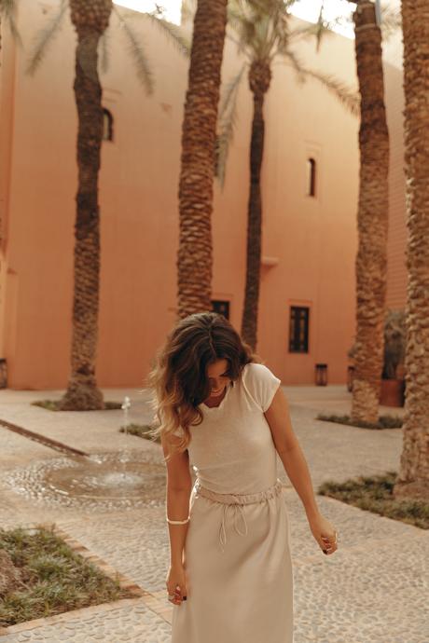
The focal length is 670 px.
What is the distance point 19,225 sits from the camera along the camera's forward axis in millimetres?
17000

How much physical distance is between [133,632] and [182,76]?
1899 centimetres

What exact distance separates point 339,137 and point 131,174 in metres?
8.41

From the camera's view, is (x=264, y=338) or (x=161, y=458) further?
(x=264, y=338)

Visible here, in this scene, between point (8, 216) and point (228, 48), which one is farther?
point (228, 48)

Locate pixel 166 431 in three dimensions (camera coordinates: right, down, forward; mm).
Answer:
(-154, 355, 2146)

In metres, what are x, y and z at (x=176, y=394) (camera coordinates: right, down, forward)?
(-0.12, 0.23, 2.07)

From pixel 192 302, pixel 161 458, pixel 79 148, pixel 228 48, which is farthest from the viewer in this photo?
pixel 228 48

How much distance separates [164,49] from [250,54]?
100 inches

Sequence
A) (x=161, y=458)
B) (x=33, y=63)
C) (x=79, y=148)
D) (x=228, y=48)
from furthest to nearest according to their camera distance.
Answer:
(x=228, y=48), (x=33, y=63), (x=79, y=148), (x=161, y=458)

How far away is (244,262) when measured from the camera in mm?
20922

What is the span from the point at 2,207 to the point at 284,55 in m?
9.38

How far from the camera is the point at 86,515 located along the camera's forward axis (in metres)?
5.19

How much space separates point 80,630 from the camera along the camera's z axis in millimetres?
3086

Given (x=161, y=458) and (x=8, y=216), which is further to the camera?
(x=8, y=216)

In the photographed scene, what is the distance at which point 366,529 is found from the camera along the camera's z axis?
16.5 feet

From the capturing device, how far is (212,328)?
6.85ft

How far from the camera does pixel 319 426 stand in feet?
37.8

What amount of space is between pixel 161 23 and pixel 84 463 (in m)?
13.2

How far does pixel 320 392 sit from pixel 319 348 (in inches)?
141

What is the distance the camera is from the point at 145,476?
6.84 metres

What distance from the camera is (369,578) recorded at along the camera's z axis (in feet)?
12.9

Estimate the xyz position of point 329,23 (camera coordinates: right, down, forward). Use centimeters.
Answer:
(249, -644, 1444)
